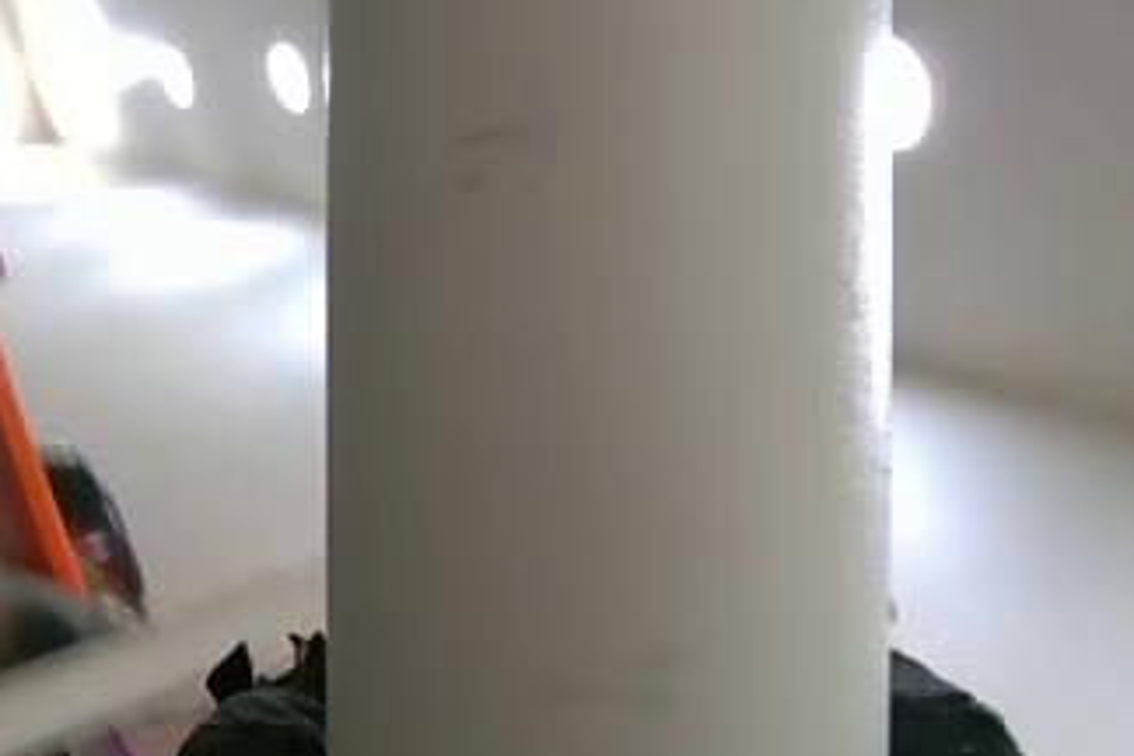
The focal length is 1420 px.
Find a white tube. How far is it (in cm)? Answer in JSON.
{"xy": [610, 243], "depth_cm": 6.2}
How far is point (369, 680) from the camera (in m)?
0.07
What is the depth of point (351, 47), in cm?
6.9
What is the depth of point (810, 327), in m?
0.06
